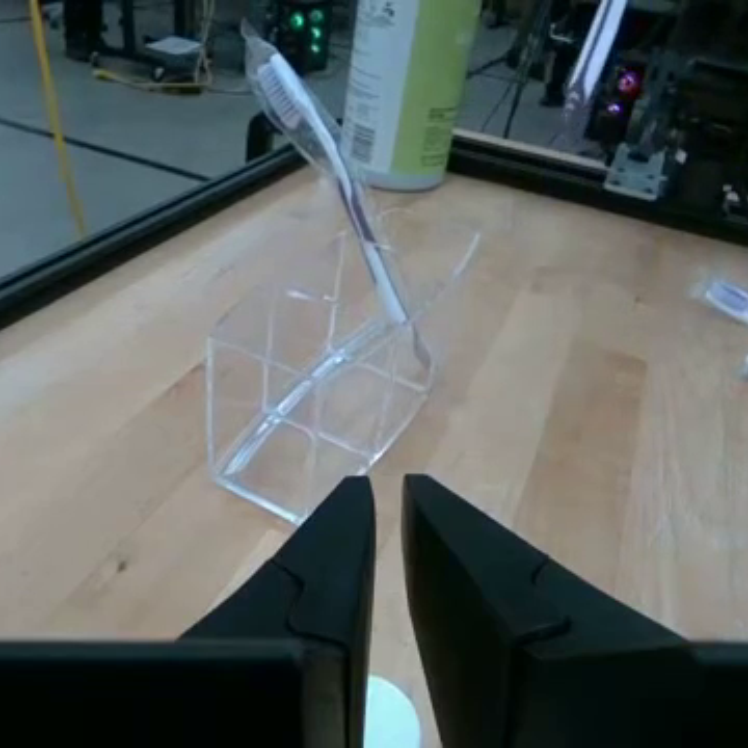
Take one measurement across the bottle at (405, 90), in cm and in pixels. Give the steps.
Actual size ≈ 10.5 cm
Opposite edges: (347, 83), (460, 98)
Size in pixels = sqrt((460 - 347)^2 + (98 - 83)^2) = 114 px
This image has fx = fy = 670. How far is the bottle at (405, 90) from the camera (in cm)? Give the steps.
Distance = focal length * actual size / size in pixels = 670 * 10.5 / 114 = 61.7 cm
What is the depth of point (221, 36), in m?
4.887
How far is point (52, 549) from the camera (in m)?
0.265
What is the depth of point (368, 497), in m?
0.096
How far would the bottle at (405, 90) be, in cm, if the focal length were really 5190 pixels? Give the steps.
Distance = focal length * actual size / size in pixels = 5190 * 10.5 / 114 = 478.0 cm
